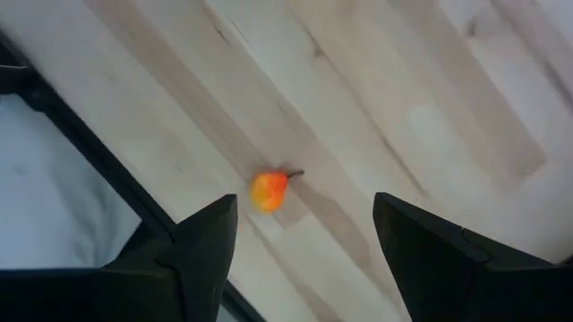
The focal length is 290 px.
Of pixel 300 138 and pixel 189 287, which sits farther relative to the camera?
pixel 300 138

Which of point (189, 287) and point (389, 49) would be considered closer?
point (189, 287)

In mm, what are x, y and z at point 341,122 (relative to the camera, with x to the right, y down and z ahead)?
(45, -29, 236)

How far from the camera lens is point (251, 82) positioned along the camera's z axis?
233mm

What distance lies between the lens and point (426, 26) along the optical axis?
222 millimetres

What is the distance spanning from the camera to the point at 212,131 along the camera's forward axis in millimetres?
240

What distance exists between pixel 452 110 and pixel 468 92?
1.8 cm

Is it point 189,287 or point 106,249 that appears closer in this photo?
point 189,287

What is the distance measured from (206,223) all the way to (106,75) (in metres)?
0.216

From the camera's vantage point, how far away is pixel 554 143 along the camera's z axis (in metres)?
0.232

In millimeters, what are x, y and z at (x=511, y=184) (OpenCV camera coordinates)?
(187, 21, 239)

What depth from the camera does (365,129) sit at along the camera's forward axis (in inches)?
9.29

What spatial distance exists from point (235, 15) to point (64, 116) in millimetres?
166

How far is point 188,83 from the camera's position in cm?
23.4

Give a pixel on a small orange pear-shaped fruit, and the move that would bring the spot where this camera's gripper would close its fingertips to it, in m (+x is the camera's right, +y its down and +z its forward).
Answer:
(269,190), offset (-0.022, 0.004, 0.110)

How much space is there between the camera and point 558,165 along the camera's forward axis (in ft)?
0.770

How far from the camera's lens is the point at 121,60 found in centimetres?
23.3

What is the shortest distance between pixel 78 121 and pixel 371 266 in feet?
0.911
